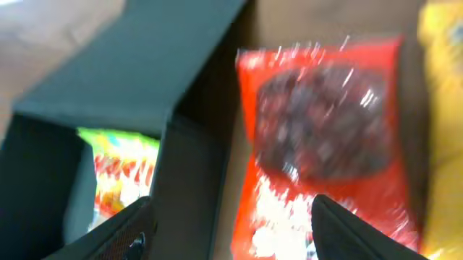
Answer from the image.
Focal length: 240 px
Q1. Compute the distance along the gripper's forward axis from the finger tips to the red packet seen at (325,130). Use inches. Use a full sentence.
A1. Moving straight along its axis, the tool tip reaches the level of the red packet seen at (325,130) after 2.4in.

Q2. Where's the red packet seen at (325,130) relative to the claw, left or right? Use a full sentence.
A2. To bring the tool in line with the red packet seen at (325,130), nudge it right.

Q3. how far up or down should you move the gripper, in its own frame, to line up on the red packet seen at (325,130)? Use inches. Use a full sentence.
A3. The tool-frame vertical offset from the gripper line to the red packet seen at (325,130) comes out to 0.4in up.

